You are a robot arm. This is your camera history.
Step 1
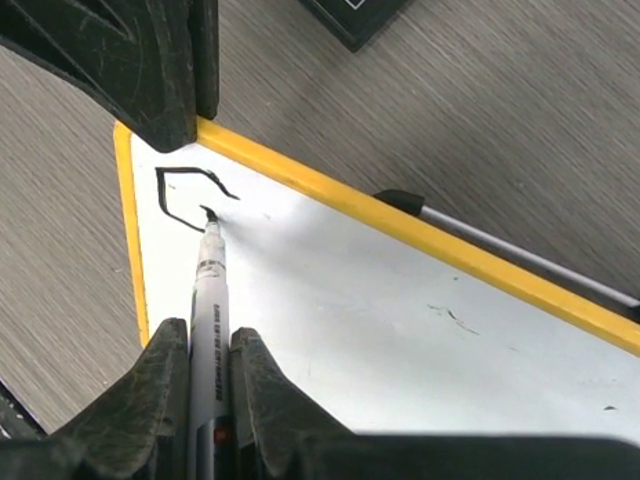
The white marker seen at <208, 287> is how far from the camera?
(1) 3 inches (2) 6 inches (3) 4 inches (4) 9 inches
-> (2) 6 inches
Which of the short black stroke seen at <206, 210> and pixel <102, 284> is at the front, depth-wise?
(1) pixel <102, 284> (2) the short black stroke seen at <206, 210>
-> (2) the short black stroke seen at <206, 210>
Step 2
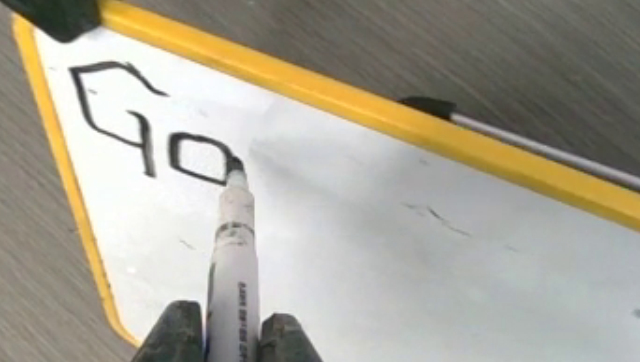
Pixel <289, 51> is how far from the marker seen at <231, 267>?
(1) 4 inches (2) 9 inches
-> (2) 9 inches
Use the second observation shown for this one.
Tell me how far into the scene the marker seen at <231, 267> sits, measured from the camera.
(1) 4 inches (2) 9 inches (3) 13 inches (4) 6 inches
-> (4) 6 inches
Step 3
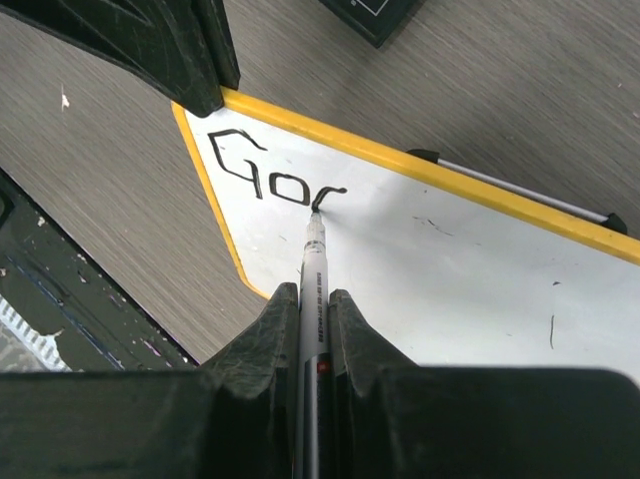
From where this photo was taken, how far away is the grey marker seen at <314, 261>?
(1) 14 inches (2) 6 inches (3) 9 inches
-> (2) 6 inches
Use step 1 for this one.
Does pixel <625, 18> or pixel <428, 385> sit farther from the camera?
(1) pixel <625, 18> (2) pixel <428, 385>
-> (1) pixel <625, 18>
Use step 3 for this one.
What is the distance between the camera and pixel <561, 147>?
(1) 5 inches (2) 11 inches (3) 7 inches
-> (2) 11 inches
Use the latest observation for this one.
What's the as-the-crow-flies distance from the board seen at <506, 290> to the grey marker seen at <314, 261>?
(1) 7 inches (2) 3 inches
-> (2) 3 inches
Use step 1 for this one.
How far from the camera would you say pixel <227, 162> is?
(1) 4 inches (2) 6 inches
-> (2) 6 inches
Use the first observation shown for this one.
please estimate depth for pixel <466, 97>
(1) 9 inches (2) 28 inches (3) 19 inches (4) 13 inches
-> (4) 13 inches
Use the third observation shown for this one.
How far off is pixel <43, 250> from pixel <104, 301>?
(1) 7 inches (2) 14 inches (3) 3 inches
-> (3) 3 inches
